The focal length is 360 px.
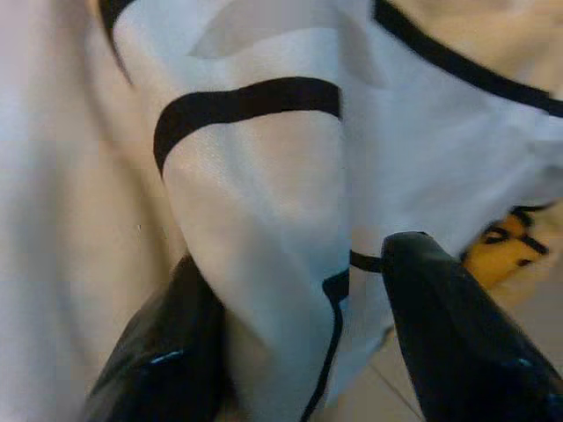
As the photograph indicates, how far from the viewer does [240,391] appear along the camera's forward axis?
0.234ft

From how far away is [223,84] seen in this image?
0.229ft

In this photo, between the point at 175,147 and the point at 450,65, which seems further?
the point at 450,65

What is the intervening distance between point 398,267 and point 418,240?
12 mm

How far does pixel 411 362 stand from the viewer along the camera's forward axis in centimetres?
7.5

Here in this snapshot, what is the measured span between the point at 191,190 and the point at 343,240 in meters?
0.034

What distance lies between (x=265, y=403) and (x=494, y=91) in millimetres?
124

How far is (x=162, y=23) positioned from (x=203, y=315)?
0.057 metres

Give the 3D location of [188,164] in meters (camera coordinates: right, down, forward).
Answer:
(-0.018, -0.009, 0.068)

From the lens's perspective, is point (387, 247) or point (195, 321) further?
point (387, 247)

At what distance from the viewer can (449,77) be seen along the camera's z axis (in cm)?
11.5

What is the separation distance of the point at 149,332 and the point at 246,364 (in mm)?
20

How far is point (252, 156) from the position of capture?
69 millimetres

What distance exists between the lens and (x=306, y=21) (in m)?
0.072

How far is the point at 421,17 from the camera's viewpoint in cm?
10.2

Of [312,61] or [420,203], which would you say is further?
[420,203]

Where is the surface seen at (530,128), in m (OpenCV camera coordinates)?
(0.094, -0.032, 0.134)

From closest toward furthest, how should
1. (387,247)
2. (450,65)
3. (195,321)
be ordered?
(195,321), (387,247), (450,65)

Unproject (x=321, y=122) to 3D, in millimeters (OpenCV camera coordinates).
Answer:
(7, -18, 71)

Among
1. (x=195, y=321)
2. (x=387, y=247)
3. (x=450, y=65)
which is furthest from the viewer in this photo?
(x=450, y=65)

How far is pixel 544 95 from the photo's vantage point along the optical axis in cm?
12.9

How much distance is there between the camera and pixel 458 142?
0.128 metres
